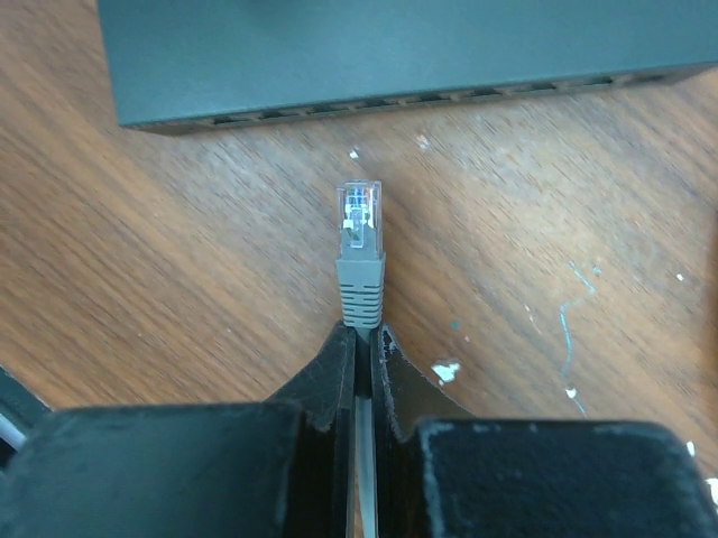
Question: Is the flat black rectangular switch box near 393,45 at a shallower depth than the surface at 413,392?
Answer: No.

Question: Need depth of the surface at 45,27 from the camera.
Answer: 144 millimeters.

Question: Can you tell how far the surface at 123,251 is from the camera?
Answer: 157 millimeters.

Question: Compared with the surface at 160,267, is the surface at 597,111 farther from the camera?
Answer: No.

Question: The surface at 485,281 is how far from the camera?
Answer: 145 millimeters.

